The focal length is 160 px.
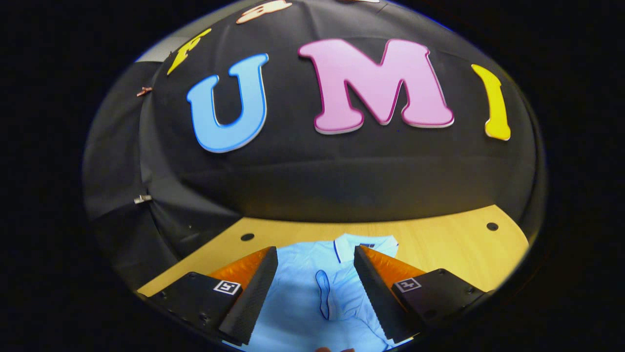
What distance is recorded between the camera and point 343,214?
472 mm

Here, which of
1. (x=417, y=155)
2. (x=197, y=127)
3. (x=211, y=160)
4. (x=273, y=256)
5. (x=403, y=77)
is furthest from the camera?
(x=211, y=160)

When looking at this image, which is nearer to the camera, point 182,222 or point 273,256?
point 273,256

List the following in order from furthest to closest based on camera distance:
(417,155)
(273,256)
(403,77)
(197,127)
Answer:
1. (197,127)
2. (417,155)
3. (403,77)
4. (273,256)

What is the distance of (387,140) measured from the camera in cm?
33.1

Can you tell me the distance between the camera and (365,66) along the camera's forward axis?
25.6 cm

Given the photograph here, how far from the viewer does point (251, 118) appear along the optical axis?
0.382 metres

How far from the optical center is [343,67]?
0.270m

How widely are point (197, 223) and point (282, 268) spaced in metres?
0.474

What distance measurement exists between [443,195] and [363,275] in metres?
0.435

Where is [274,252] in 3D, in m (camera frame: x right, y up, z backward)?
(-0.038, -0.080, -0.134)

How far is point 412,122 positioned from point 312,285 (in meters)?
0.474

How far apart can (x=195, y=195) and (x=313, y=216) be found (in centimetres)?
45.9

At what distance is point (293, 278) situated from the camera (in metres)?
0.288

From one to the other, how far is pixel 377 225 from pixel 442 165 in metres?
0.284

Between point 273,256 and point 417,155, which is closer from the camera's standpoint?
point 273,256

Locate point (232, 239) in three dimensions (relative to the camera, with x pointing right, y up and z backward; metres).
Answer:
(-0.284, -0.239, -0.462)

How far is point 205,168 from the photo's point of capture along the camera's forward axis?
44.7cm

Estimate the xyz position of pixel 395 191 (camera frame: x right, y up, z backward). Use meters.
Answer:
(0.227, -0.037, -0.389)

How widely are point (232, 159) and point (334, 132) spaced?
1.076 feet

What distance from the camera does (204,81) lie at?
316mm

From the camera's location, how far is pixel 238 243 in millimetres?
438
